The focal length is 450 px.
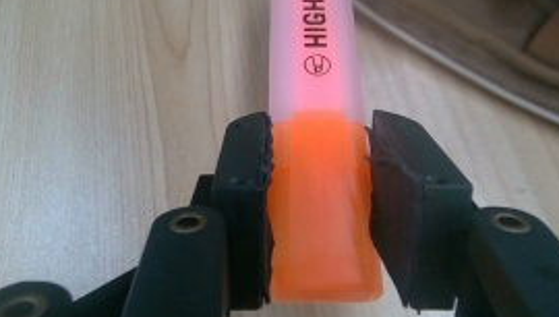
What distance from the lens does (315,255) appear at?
7.8cm

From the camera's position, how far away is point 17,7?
19.2cm

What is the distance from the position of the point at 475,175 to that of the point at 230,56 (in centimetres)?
9.9

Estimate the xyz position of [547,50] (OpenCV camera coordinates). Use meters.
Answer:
(0.092, -0.037, 0.151)

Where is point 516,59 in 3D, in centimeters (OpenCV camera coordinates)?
(8.2, -3.4, 15.3)

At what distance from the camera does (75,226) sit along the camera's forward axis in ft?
0.504

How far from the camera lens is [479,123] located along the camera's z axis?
15.9 cm

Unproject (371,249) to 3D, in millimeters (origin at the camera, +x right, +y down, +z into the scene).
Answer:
(16, 16, 80)

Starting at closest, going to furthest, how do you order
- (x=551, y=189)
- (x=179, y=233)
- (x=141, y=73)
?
(x=179, y=233) < (x=551, y=189) < (x=141, y=73)

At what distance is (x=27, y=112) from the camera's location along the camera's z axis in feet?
0.561

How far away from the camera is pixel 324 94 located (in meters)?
0.094

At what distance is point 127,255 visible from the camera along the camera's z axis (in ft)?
0.489

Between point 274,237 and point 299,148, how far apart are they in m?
0.019

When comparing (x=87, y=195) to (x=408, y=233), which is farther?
(x=87, y=195)

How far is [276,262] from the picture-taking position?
78 millimetres

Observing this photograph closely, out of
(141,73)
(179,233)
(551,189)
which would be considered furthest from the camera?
(141,73)

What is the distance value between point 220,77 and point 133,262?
73mm

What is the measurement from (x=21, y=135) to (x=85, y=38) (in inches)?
1.84

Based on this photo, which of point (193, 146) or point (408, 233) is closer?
point (408, 233)

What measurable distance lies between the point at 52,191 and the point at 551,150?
173 mm

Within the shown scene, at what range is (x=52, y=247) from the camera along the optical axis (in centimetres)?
15.1

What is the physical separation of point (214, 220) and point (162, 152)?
0.100 metres

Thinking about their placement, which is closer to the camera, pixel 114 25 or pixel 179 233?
pixel 179 233
